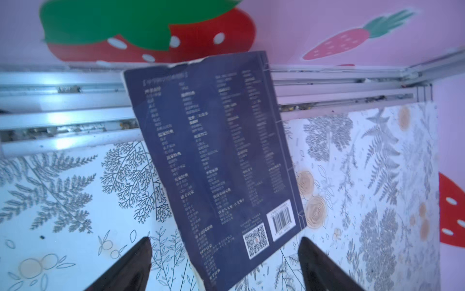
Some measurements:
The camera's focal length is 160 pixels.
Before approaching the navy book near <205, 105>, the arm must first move 0.014 m to the left and 0.061 m up.
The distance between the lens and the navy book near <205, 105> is 0.129 m.
